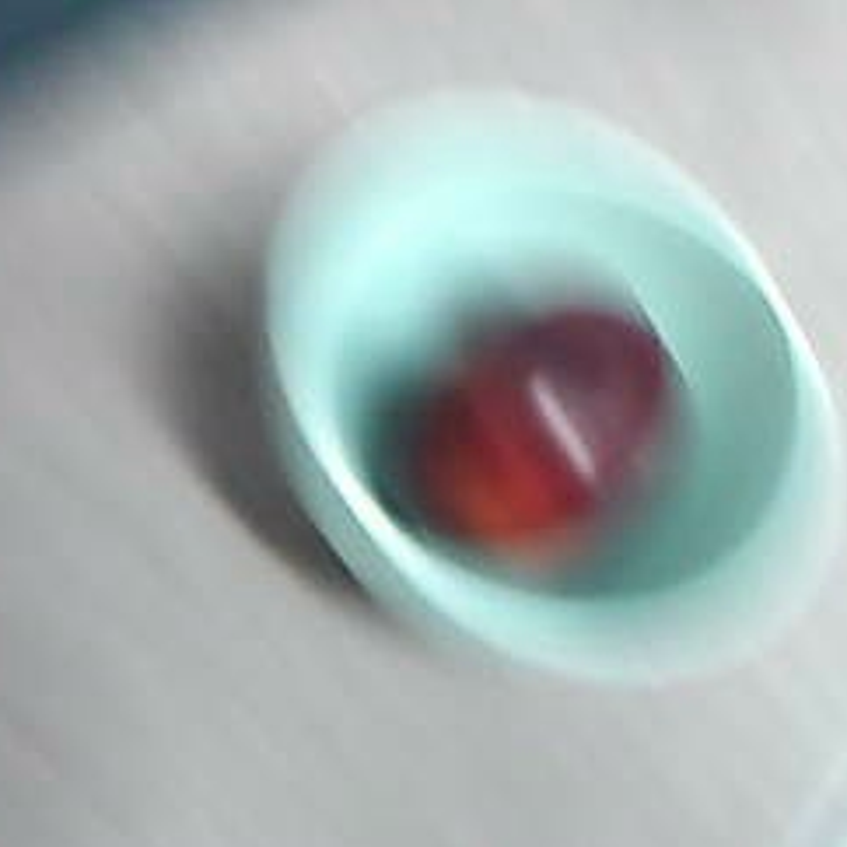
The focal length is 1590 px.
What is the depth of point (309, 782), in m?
0.329
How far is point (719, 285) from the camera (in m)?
0.361
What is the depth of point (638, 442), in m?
0.332
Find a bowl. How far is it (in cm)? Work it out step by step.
Location: (453, 215)
Endpoints: (271, 386), (824, 386)
Apparent size = 824 − 271 = 553 px
True size ≈ 12.3 cm
Distance from the camera = focal length × true size / apparent size = 1590 × 12.3 / 553 = 35.4 cm
